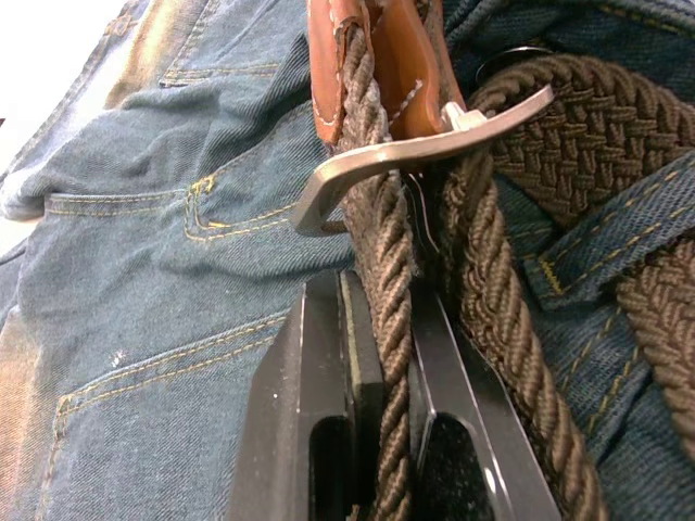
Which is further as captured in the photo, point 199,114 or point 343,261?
point 199,114

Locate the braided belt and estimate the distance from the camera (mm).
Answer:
(381, 249), 66 mm

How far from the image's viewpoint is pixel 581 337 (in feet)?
0.28

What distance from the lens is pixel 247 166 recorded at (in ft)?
0.53

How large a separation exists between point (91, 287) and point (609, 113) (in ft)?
0.72

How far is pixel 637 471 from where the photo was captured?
7.3cm

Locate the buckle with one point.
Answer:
(418,157)

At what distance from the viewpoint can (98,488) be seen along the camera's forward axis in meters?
0.14

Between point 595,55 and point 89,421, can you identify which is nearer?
point 595,55

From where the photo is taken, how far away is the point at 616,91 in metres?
0.09

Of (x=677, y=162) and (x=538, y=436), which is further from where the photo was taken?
(x=677, y=162)

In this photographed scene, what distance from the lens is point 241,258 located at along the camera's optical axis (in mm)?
142

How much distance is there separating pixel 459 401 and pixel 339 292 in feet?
0.09

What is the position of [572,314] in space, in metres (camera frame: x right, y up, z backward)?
(0.047, -0.012, -0.088)

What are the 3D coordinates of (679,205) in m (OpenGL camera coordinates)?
(0.061, 0.009, -0.076)

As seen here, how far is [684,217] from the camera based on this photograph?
0.248 ft

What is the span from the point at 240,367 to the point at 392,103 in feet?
0.29

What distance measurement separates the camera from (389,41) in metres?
0.08

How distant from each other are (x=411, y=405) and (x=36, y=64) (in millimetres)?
508
